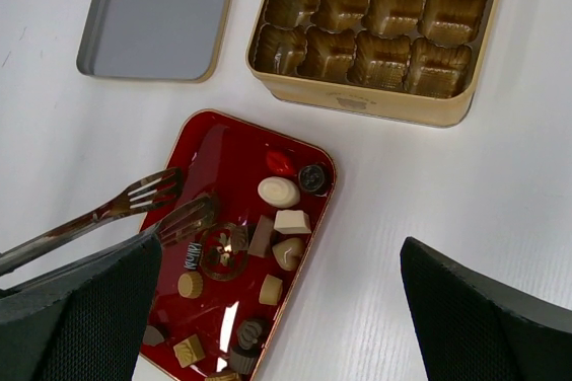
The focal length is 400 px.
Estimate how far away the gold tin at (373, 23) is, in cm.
31.6
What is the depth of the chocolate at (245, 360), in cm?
35.6
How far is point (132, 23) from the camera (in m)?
0.457
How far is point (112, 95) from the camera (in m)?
0.452
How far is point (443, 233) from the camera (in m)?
0.312
